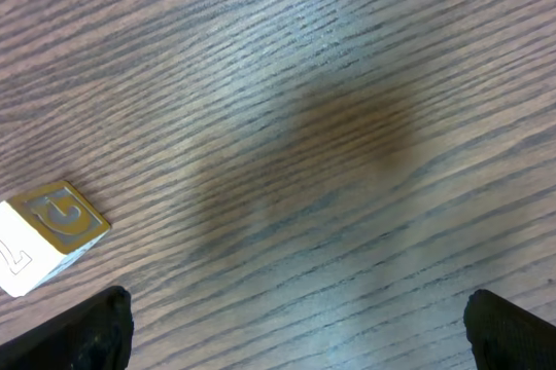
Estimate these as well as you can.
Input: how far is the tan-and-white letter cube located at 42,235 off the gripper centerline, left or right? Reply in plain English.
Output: Something like 9.8 cm to the left.
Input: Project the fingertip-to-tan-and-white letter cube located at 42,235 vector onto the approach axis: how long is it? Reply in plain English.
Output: 3.1 cm.
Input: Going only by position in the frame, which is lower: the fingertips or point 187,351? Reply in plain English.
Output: Point 187,351 is lower in the frame.
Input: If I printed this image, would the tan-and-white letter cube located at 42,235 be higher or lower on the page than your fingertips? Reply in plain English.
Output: In the image, the tan-and-white letter cube located at 42,235 appears higher than the fingertips.
